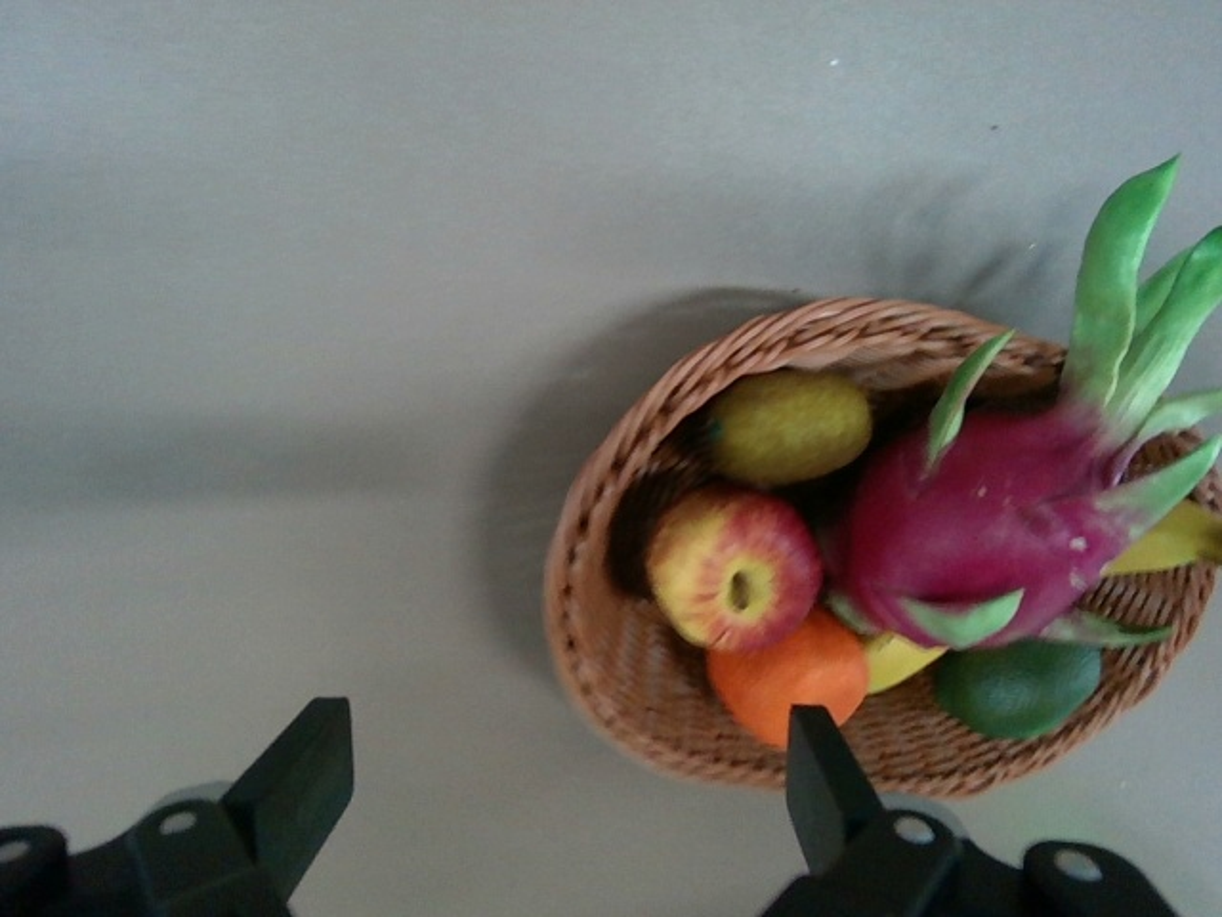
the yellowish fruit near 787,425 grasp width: 2 inches
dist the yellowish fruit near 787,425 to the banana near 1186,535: 8 inches
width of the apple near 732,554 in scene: 3 inches
